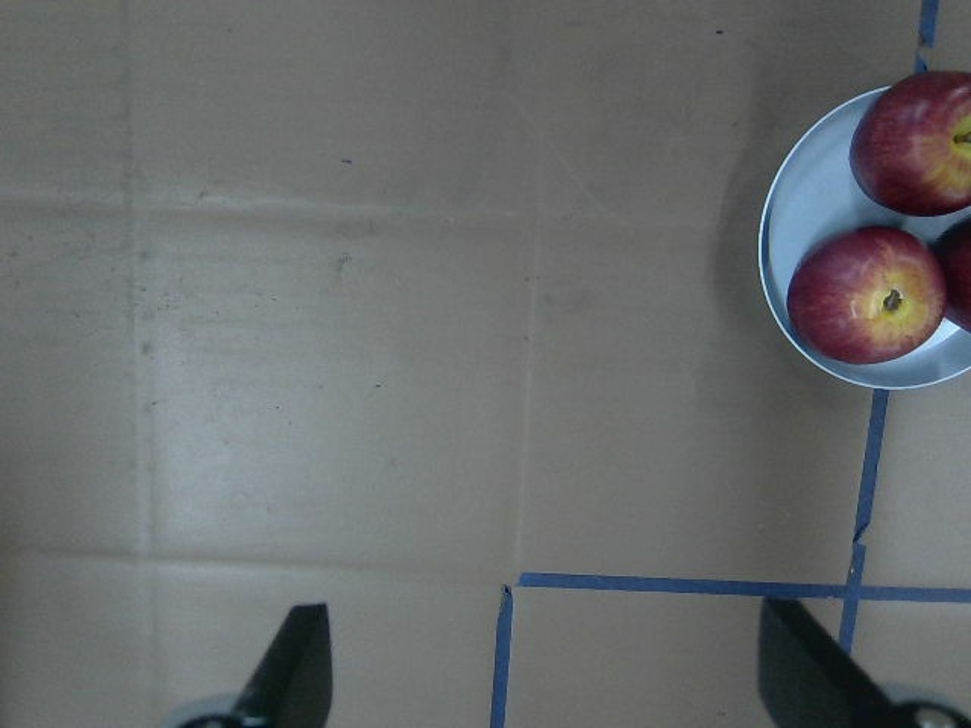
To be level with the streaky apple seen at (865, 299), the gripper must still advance 23.0 cm.
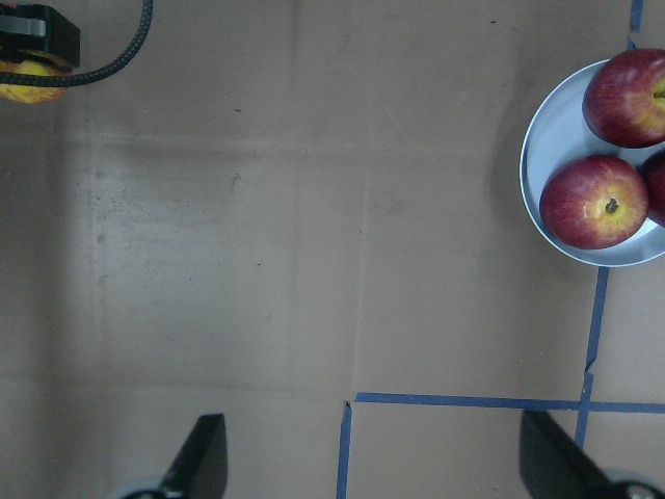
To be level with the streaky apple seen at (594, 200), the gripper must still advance 22.9 cm.
